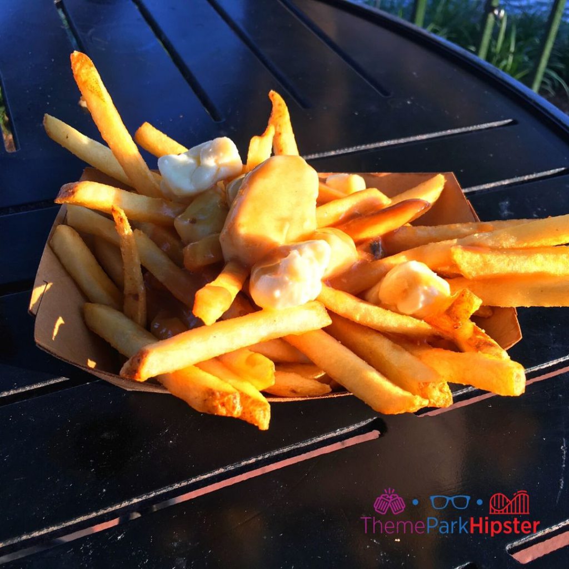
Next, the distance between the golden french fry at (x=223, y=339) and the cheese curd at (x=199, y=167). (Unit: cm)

8.2 cm

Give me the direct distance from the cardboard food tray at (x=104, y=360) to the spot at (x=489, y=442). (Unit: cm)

14.2 cm

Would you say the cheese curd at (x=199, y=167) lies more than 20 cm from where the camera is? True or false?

True

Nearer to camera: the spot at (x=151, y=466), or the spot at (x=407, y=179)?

The spot at (x=151, y=466)

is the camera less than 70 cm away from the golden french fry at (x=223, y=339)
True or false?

True

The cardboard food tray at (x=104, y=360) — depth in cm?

31.8 cm

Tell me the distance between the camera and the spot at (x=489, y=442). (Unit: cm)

31.1 cm

